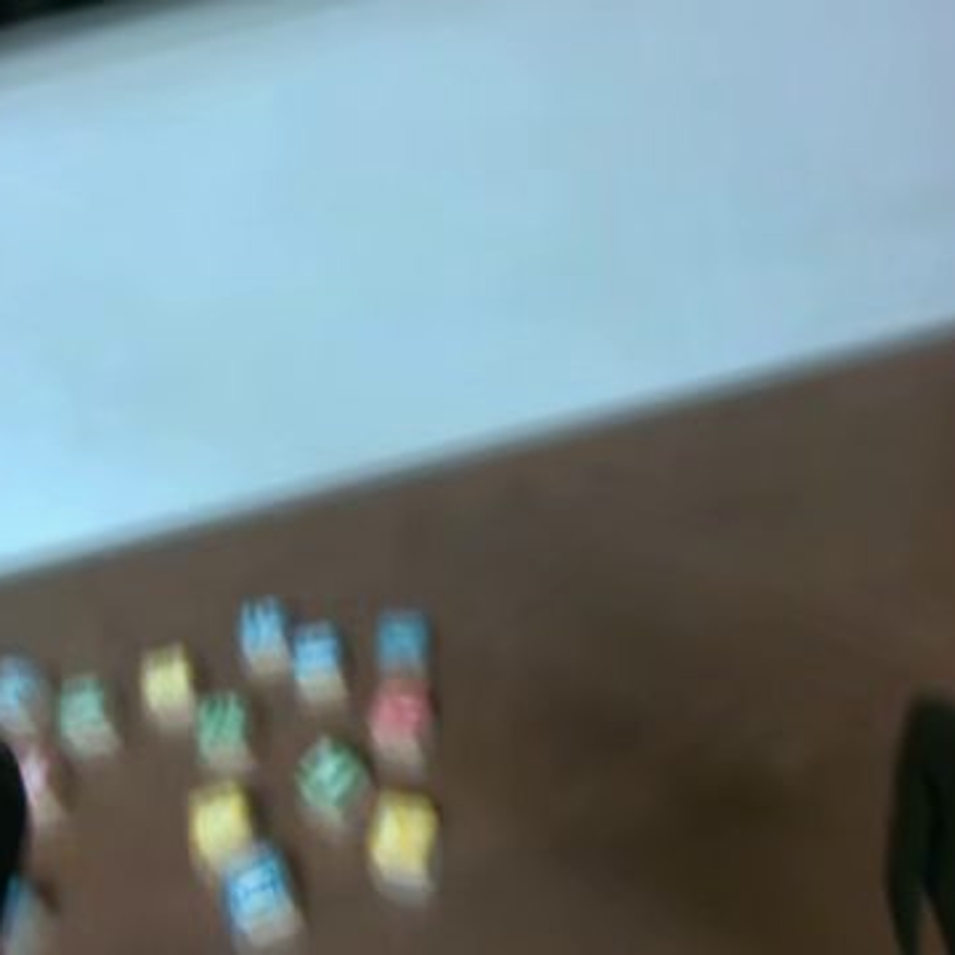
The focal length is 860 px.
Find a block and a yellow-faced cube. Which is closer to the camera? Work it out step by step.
Block: at (168, 672), depth ~ 57.7 cm
Yellow-faced cube: at (404, 818), depth ~ 46.4 cm
Depths: 46.4 < 57.7
Closer: yellow-faced cube
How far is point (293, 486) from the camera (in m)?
0.74
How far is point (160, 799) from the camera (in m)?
0.54
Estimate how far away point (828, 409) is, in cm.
70.3
